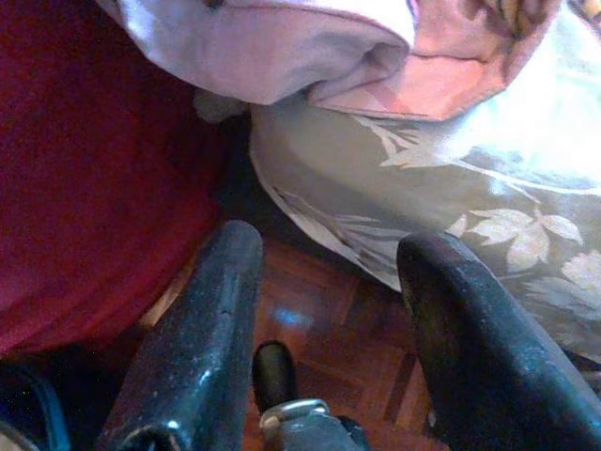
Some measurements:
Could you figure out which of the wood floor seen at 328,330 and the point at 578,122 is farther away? wood floor seen at 328,330
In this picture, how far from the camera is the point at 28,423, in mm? 367
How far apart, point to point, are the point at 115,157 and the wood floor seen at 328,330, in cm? 46.6
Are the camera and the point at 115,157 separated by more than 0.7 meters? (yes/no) No
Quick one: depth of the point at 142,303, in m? 0.594
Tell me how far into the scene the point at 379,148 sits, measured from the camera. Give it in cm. 26.8
